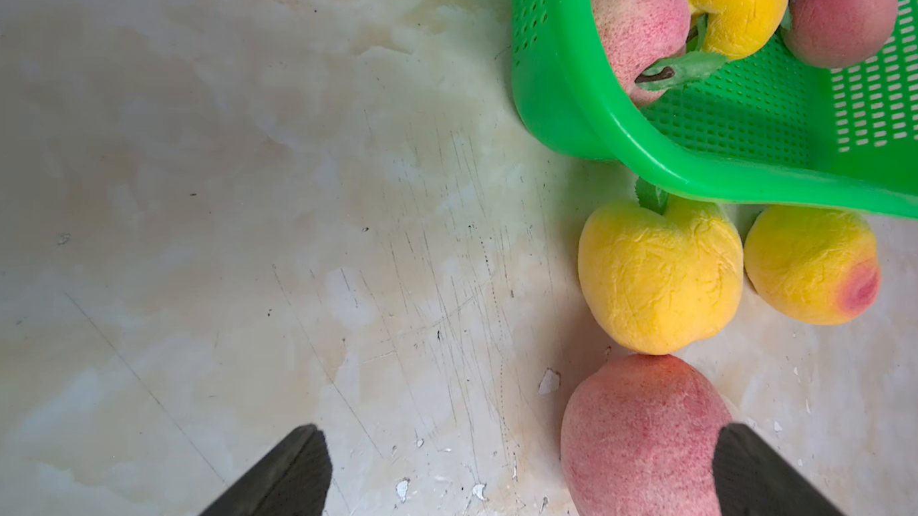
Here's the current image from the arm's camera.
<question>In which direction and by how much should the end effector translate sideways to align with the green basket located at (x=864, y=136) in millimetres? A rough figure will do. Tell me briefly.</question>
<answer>Roughly 284 millimeters right for the green basket.</answer>
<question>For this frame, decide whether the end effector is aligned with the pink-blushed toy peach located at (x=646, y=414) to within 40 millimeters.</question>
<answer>No.</answer>
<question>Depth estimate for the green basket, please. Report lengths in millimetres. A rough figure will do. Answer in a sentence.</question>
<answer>It's about 364 millimeters away.</answer>
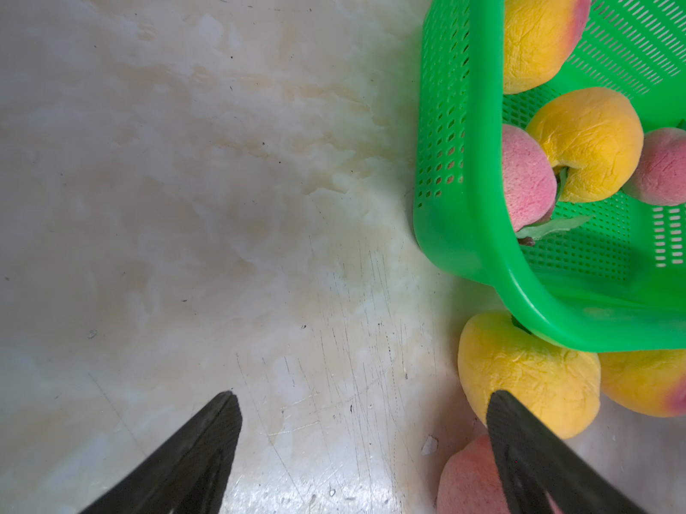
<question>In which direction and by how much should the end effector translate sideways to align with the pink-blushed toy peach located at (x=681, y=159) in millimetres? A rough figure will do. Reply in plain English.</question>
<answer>Roughly 290 millimeters right for the pink-blushed toy peach located at (x=681, y=159).</answer>
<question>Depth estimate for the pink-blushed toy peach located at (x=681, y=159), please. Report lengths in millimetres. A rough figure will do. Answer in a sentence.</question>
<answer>It's about 258 millimeters away.</answer>
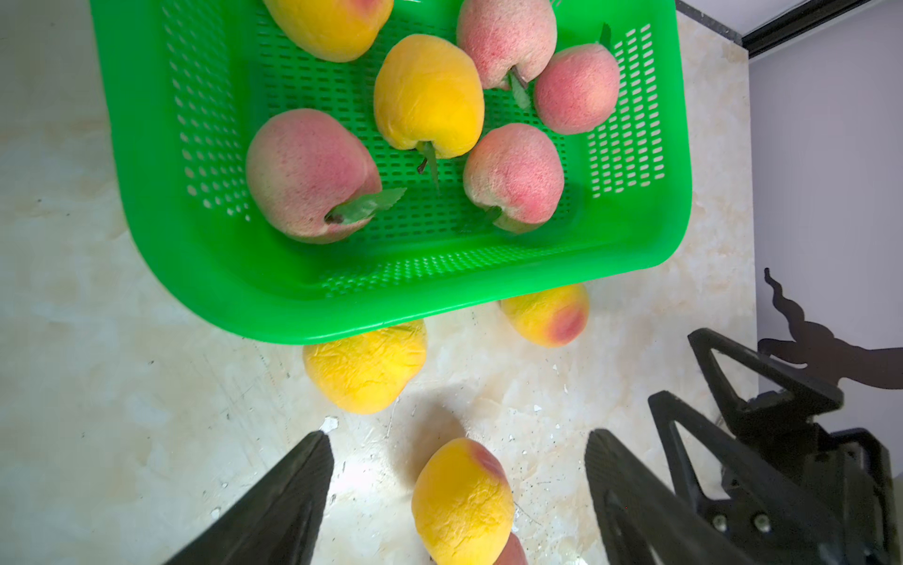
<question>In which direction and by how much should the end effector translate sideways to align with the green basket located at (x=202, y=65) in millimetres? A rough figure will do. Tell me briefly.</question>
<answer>Roughly 129 millimeters left for the green basket.</answer>
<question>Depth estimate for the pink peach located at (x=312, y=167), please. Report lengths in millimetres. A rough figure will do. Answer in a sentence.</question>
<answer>It's about 163 millimeters away.</answer>
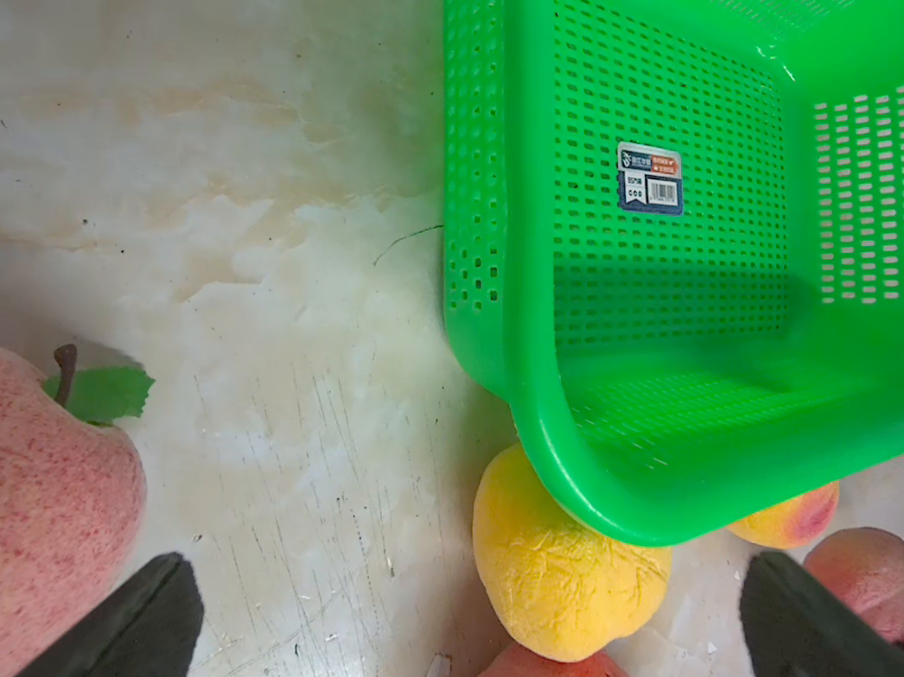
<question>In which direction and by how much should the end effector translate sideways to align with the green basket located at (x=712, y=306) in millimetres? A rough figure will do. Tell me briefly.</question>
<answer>Roughly 151 millimeters right for the green basket.</answer>
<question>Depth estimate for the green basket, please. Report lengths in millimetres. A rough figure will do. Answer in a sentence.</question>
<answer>It's about 350 millimeters away.</answer>
